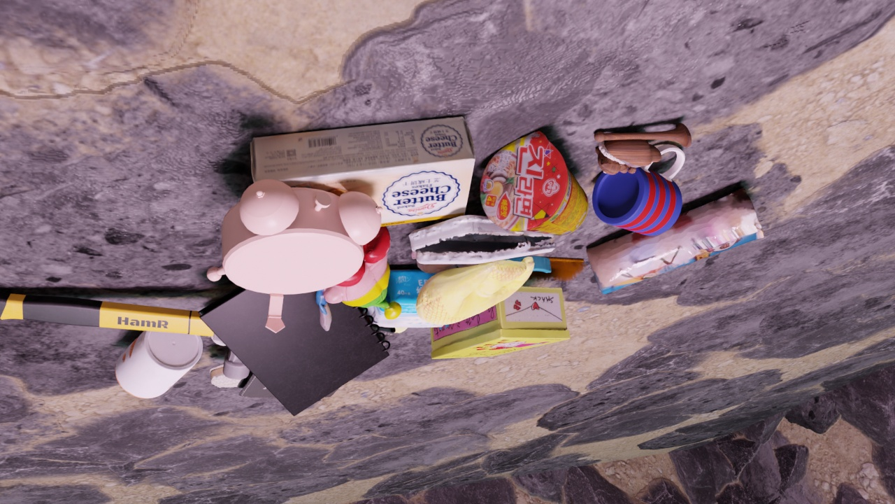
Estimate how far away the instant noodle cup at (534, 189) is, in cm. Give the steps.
Opposite edges: (480, 196), (587, 197)
True size: about 11.9 cm
Size in the image = sqrt((587 - 480)^2 + (197 - 196)^2) = 107 px
Focal length: about 640 px
Distance from the camera = focal length * true size / size in the image = 640 * 11.9 / 107 = 71.2 cm
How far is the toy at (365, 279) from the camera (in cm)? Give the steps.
Opposite edges: (381, 227), (396, 317)
True size: about 11.1 cm
Size in the image = sqrt((396 - 381)^2 + (317 - 227)^2) = 91 px
Distance from the camera = focal length * true size / size in the image = 640 * 11.1 / 91 = 78.1 cm
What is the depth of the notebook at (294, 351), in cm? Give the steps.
Opposite edges: (238, 289), (334, 391)
True size: about 18.4 cm
Size in the image = sqrt((334 - 238)^2 + (391 - 289)^2) = 140 px
Distance from the camera = focal length * true size / size in the image = 640 * 18.4 / 140 = 84.1 cm
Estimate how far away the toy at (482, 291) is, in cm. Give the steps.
Opposite edges: (415, 303), (531, 274)
True size: about 14.9 cm
Size in the image = sqrt((531 - 415)^2 + (303 - 274)^2) = 120 px
Distance from the camera = focal length * true size / size in the image = 640 * 14.9 / 120 = 79.5 cm
